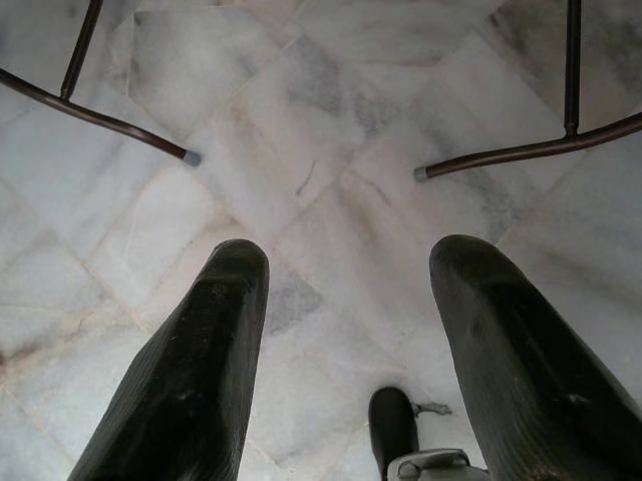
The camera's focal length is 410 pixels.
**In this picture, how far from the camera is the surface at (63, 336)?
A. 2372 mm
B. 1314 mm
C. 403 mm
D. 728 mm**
D.

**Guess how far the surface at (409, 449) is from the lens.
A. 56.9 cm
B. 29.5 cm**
A.

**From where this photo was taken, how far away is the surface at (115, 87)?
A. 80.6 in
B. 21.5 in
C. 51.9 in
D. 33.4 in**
D.

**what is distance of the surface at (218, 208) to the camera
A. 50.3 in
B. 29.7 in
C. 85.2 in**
B.

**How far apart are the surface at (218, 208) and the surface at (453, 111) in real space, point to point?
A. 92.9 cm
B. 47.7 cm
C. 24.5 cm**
B.

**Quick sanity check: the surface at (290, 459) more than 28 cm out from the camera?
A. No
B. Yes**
B.

